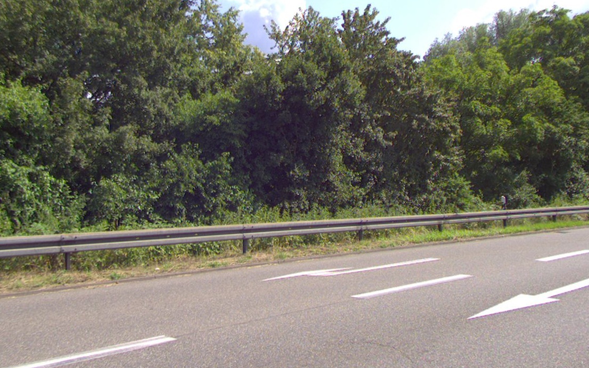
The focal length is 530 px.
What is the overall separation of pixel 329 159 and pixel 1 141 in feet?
33.5

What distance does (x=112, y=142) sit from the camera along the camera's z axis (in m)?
13.5

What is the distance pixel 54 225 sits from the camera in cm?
1053

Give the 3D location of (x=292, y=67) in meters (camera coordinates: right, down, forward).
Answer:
(-0.09, -3.64, 17.25)

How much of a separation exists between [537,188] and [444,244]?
19.2m

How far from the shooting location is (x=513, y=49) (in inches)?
1628

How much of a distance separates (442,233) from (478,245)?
1.88 metres

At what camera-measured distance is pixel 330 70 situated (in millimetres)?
18066

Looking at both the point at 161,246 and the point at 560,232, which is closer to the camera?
the point at 161,246

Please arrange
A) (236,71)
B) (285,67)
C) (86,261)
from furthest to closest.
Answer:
(236,71), (285,67), (86,261)

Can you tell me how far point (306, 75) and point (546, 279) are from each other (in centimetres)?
973

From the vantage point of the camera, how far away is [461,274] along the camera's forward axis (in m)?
9.53

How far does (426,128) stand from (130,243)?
16419 millimetres

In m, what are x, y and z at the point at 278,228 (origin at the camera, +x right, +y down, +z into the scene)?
(-0.38, 0.97, 12.13)

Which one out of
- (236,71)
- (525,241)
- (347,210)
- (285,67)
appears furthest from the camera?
(236,71)

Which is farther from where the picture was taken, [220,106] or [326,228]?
[220,106]

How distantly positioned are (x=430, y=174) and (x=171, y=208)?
12.8m

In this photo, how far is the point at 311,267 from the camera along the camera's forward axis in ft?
34.7

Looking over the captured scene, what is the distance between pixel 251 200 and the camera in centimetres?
1826

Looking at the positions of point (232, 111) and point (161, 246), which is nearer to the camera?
point (161, 246)

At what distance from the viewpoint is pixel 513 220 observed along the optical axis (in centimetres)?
2141

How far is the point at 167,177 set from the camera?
560 inches

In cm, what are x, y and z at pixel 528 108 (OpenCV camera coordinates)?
(1309, -412, 3175)
